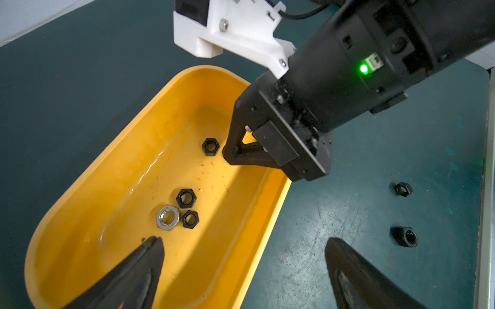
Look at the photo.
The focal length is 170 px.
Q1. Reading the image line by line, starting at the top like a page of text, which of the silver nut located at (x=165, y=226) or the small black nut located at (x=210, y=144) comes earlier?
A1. the small black nut

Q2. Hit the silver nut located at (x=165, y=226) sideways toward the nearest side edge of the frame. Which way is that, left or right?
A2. left

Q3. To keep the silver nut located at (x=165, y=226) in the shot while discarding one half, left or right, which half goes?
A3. right

